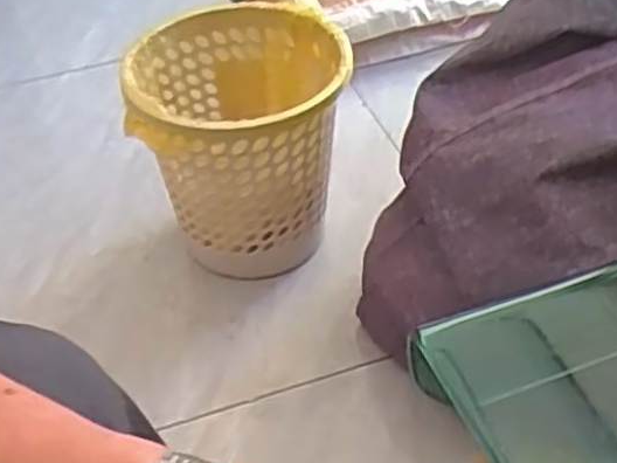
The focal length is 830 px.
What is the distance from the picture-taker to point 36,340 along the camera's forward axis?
0.410m

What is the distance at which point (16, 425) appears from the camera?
11.56 inches

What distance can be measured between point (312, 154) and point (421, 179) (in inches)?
5.76

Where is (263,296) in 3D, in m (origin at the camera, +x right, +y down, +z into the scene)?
(-0.057, 0.082, 1.048)

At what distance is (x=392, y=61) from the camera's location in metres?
1.416

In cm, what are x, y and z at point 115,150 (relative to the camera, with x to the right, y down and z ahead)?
(-29.8, -12.5, 127.8)

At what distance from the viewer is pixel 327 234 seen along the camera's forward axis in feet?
3.867

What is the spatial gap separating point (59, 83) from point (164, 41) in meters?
0.395

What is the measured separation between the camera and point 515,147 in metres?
0.767

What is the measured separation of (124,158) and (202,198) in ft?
1.139

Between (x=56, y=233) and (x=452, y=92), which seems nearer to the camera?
(x=452, y=92)

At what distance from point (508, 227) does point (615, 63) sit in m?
0.222

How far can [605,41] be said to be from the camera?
0.869 metres

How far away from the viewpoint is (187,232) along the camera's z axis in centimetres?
104.5

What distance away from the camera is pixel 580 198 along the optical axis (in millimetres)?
721

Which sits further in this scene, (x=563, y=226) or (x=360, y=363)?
(x=360, y=363)

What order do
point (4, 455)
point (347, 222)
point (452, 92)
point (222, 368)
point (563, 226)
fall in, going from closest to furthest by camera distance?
point (4, 455) → point (563, 226) → point (452, 92) → point (222, 368) → point (347, 222)

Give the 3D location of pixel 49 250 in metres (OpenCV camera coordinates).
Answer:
(-0.371, 0.028, 1.185)

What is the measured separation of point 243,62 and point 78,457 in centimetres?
83.3

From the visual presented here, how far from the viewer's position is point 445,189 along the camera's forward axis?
826 millimetres

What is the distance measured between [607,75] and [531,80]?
0.079m

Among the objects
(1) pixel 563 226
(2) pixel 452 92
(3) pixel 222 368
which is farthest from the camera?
(3) pixel 222 368
